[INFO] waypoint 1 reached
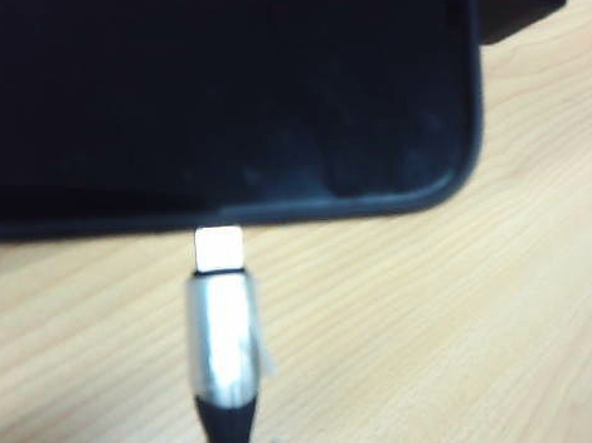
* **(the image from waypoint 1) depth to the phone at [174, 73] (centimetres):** 7.0
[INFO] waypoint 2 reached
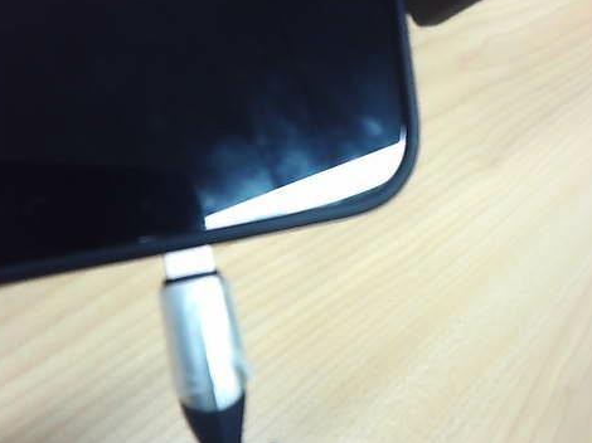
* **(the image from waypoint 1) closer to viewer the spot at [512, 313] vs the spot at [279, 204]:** spot at [279, 204]
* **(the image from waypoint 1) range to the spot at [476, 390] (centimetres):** 22.7
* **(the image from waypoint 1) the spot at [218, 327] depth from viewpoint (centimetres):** 8.0
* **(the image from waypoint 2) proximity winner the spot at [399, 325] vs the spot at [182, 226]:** spot at [182, 226]
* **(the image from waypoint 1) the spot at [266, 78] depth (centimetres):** 7.3
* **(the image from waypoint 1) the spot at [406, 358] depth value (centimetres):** 21.0
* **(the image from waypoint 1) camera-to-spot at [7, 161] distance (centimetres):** 6.4
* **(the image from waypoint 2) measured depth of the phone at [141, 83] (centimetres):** 7.7
